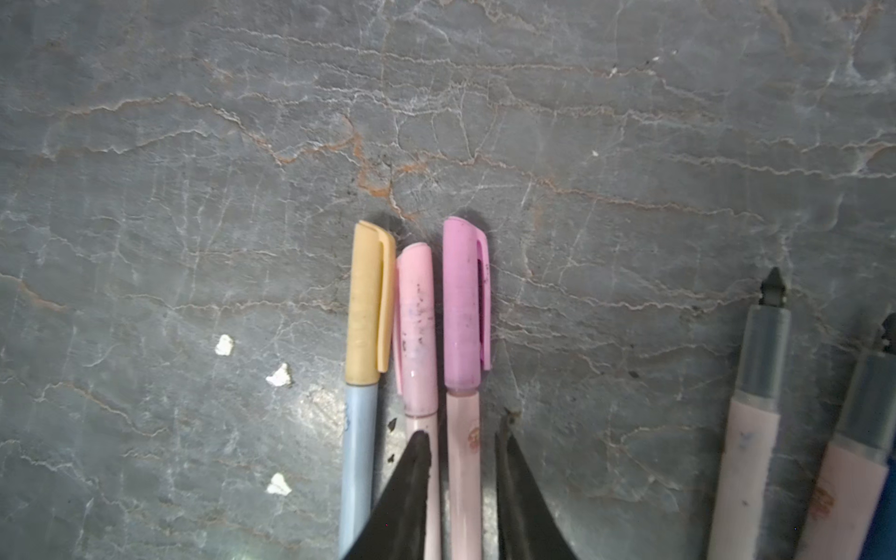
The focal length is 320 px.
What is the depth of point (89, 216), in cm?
15.4
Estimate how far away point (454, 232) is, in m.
0.116
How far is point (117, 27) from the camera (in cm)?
16.2
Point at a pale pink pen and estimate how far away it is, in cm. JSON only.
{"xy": [465, 259], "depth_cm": 11.5}
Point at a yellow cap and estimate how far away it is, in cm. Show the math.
Position in the image: (371, 300)
Opposite edges: (349, 302), (393, 304)
Span in pixels = sqrt((393 - 349)^2 + (304 - 302)^2) = 44 px
Physical span ≈ 1.7 cm
Distance from the camera = focal length * physical span / span in pixels = 320 * 1.7 / 44 = 12.4 cm
